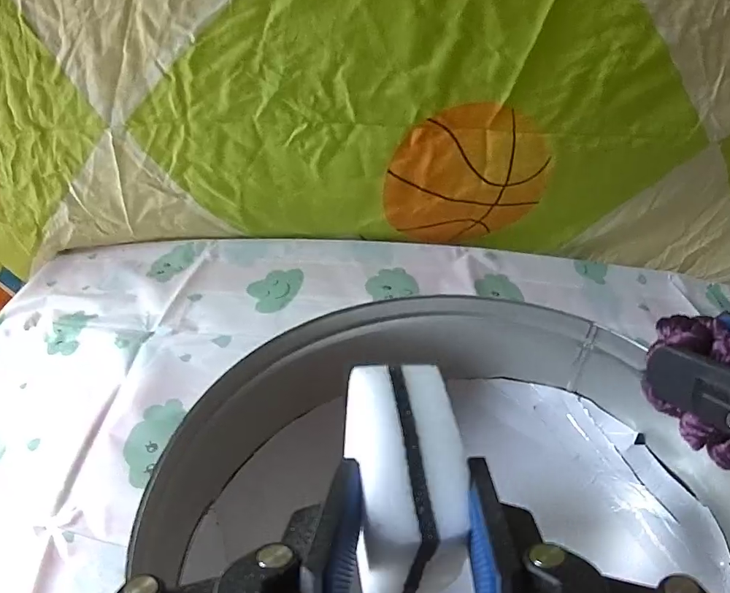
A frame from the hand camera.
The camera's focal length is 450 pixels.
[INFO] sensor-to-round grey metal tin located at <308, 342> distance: 21.4 cm
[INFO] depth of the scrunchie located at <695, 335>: 12.6 cm
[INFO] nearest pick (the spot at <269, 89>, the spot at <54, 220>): The spot at <269, 89>
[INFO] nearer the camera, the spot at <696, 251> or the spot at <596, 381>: The spot at <596, 381>
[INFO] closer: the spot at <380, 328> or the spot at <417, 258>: The spot at <380, 328>
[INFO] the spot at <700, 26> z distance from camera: 26.0 cm
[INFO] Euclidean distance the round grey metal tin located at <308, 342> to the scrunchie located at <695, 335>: 16.9 cm
